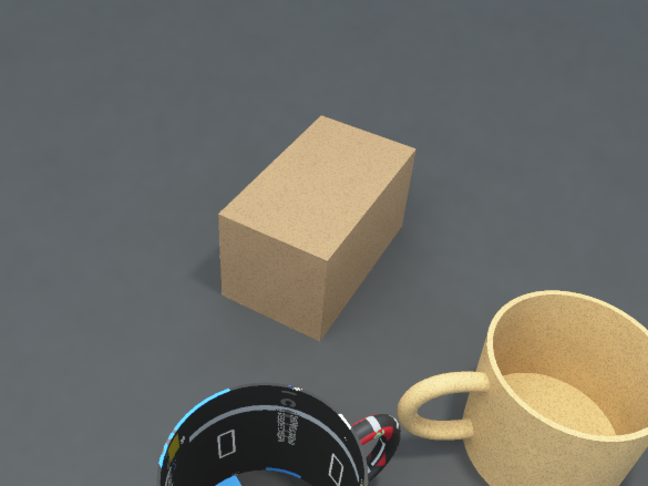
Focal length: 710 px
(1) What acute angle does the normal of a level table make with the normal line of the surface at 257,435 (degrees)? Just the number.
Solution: 88
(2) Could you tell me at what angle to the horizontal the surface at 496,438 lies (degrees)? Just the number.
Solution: 89
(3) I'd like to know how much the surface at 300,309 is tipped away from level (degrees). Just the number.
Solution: 90
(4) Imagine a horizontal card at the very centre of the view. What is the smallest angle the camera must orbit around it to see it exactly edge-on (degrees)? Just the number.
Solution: 43
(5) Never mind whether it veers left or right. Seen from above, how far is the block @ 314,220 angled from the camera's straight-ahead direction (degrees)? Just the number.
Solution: 25
